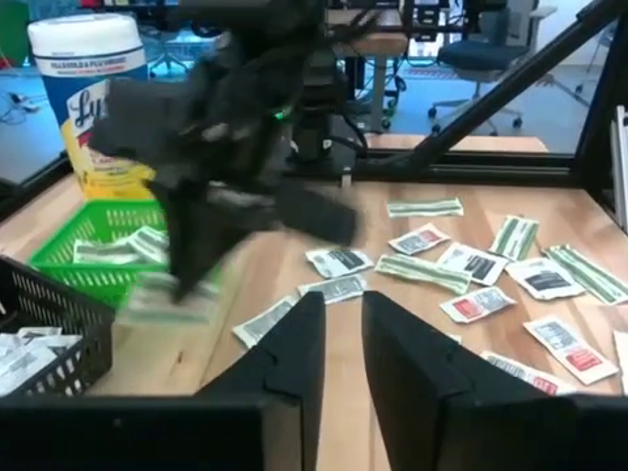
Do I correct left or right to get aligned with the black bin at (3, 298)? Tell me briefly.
Left.

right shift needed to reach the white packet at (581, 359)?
yes

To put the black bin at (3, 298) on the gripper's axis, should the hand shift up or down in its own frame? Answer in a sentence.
It's down.

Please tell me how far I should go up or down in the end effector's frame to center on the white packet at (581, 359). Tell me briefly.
Target offset 138 millimeters down.

